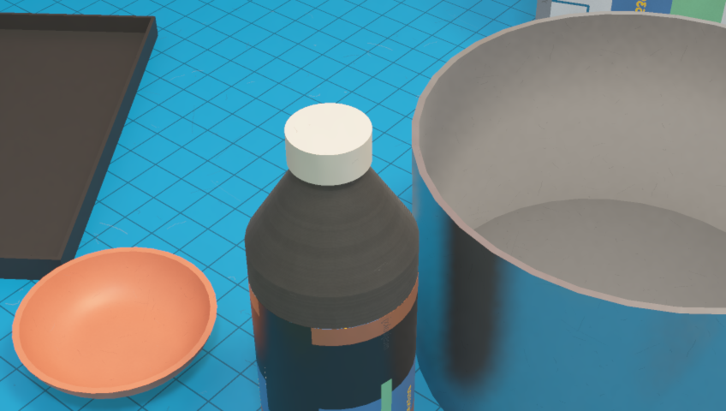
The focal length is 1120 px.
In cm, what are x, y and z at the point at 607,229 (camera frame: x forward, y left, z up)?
(58.0, -12.6, -1.2)

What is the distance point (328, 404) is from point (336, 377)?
0.02 m

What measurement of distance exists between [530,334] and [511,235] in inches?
6.57

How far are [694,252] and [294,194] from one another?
26.1 centimetres

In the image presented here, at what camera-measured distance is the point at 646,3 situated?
63.0 cm

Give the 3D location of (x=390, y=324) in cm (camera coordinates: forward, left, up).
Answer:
(41.1, -1.0, -4.3)

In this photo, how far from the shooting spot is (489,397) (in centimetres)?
45.4

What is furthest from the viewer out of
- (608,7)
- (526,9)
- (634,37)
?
(526,9)

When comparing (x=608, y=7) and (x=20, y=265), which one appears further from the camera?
(x=608, y=7)

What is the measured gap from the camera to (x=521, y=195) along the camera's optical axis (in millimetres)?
588

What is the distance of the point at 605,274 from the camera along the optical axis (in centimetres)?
55.4

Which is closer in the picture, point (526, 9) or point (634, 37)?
point (634, 37)

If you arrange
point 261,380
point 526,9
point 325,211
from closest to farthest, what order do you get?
point 325,211, point 261,380, point 526,9

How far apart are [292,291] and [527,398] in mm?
109

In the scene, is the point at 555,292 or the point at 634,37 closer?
the point at 555,292

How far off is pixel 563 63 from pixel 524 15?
0.22m

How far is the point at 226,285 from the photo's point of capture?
1.823 ft

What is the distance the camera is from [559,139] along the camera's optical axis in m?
0.57

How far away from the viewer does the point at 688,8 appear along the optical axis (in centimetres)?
62.5

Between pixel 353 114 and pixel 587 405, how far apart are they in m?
0.14

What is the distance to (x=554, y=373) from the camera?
419 millimetres

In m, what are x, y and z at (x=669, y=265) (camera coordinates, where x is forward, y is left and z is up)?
(0.559, -0.153, -0.030)

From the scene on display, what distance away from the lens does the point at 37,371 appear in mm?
484
